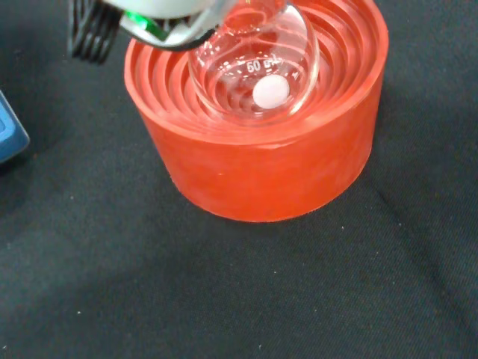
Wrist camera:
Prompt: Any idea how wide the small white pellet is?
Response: 1.3 cm

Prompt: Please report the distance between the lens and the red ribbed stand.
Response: 14.4 cm

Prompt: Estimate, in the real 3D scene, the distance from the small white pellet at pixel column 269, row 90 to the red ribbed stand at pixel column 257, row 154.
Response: 2.5 cm

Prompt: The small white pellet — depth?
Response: 15.6 cm

